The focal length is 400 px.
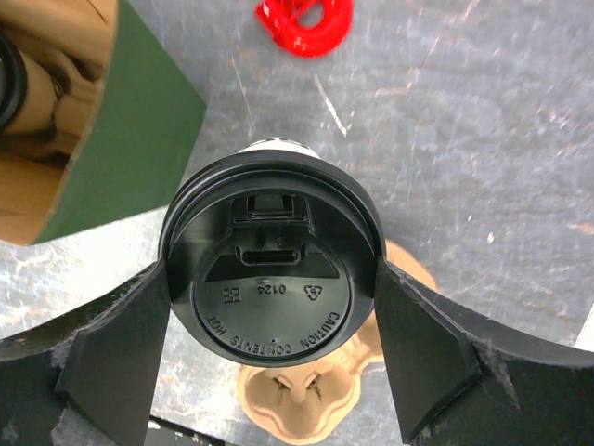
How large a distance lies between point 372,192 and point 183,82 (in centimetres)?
23.6

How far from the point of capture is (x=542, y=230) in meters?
0.467

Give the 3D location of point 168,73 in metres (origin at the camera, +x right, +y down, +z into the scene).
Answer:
(-0.082, -0.095, 0.251)

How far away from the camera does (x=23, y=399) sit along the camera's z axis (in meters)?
0.058

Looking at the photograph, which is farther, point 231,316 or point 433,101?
point 433,101

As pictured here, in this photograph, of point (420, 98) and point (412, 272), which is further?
point (420, 98)

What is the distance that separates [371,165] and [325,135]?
0.060 meters

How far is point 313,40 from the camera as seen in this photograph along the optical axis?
41.0 centimetres

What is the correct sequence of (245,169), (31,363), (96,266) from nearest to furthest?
(31,363), (245,169), (96,266)

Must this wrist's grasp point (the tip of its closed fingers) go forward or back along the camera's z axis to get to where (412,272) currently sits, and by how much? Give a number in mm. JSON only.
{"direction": "forward", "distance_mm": 224}

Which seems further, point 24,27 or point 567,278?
point 567,278

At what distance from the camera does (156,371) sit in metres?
0.122

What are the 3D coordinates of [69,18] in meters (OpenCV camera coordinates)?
(-0.131, -0.117, 0.222)

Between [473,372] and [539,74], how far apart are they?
48.1 cm

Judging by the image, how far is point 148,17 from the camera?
0.404 m

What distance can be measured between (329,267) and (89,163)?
12.2 cm

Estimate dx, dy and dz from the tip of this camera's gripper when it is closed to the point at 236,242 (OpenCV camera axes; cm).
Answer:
(-1.2, -1.1, -1.3)

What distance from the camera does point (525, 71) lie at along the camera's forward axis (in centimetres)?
44.8

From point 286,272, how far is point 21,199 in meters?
0.182

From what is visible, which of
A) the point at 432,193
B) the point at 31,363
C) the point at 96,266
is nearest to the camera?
the point at 31,363

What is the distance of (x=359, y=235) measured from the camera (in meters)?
0.138

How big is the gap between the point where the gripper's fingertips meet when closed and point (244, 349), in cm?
3.3

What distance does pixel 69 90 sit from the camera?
0.367 m

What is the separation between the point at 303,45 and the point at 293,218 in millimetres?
328

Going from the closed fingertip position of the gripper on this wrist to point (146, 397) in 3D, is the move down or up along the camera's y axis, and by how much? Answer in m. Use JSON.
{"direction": "down", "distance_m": 0.034}

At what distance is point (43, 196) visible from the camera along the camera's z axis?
10.13 inches

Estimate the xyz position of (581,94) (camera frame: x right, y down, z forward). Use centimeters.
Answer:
(31.5, -14.3, 45.7)
